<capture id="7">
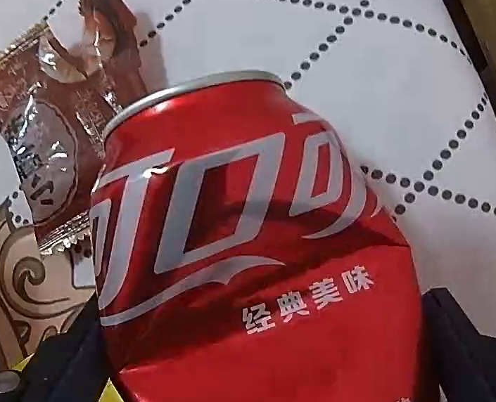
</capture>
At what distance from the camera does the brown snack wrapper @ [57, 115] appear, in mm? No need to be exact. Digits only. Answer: 138
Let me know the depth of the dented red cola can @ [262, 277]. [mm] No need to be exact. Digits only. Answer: 88
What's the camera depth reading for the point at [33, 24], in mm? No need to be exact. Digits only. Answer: 172
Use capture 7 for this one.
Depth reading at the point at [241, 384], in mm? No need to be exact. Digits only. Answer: 81
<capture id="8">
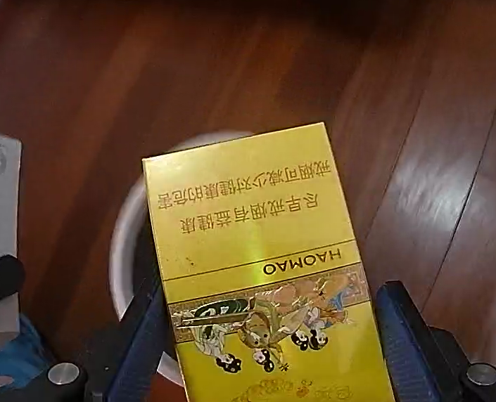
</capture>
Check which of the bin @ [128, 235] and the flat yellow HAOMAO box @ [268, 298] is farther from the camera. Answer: bin
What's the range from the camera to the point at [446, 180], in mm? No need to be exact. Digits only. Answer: 568
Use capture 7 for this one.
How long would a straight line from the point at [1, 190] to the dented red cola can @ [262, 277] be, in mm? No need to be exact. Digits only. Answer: 132
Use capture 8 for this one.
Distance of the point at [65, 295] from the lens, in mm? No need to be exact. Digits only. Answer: 828
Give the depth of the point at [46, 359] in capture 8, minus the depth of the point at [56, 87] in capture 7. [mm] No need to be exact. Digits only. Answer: 567
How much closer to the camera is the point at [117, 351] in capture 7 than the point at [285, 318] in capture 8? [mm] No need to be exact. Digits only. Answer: 26
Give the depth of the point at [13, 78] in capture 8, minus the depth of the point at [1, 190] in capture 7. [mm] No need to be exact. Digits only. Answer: 1017
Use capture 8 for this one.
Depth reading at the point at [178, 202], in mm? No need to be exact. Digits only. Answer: 124
